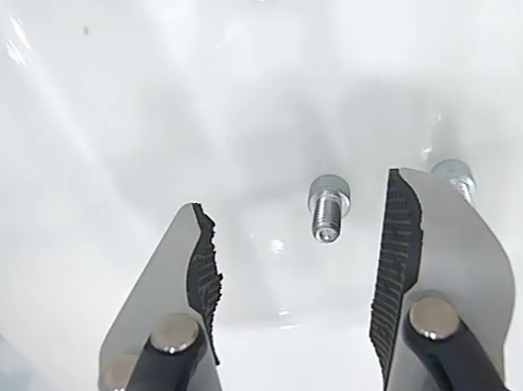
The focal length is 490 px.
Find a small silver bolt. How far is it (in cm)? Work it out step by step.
Location: (326, 206)
Edge pixels: (328, 175), (328, 242)
Span in pixels = 242 - 175 = 67 px
True span ≈ 2.0 cm
Distance from the camera = focal length * true span / span in pixels = 490 * 2.0 / 67 = 14.6 cm
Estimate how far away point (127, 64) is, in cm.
12.8
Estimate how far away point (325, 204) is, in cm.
14.1
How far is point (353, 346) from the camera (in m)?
0.19
